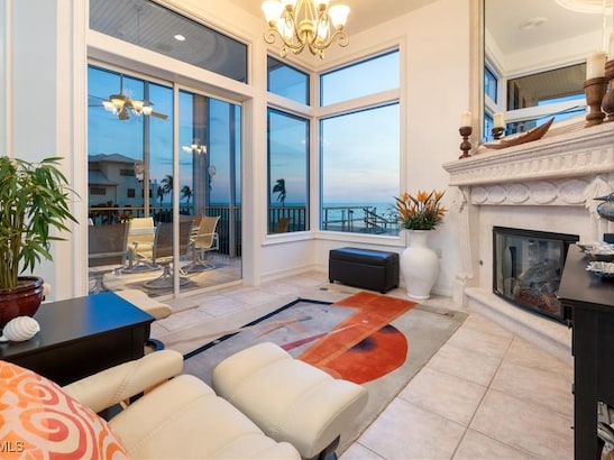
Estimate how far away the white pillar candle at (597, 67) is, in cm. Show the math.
Edge pixels: (596, 52), (596, 78)
Physical size ≈ 17.1 cm
Apparent size = 78 - 52 = 26 px
Focal length ≈ 300 px
Distance from the camera = focal length × physical size / apparent size = 300 × 17.1 / 26 = 197.3 cm
